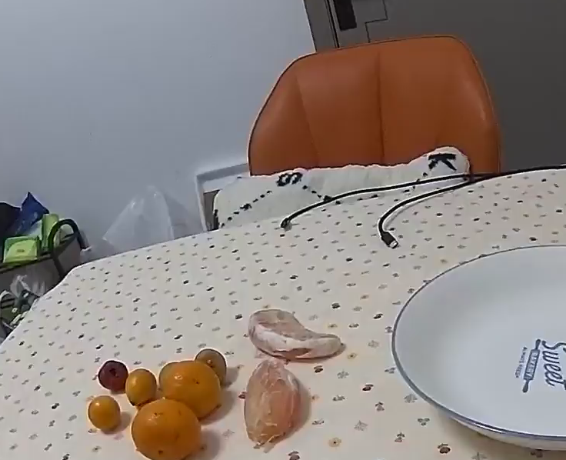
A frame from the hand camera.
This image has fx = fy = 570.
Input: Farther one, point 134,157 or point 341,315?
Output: Point 134,157
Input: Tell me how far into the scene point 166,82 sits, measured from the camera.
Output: About 187.8 centimeters
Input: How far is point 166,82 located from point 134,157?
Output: About 29.3 centimeters
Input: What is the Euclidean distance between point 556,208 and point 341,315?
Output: About 27.1 centimeters
